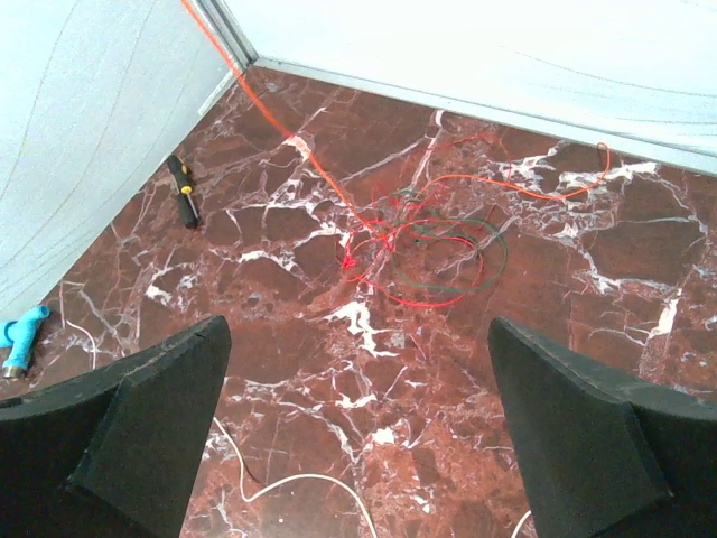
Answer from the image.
the spot at pixel (x=137, y=305) camera range: 23.7 inches.
the spot at pixel (x=528, y=291) camera range: 16.8 inches.
the spot at pixel (x=219, y=295) camera range: 22.1 inches.
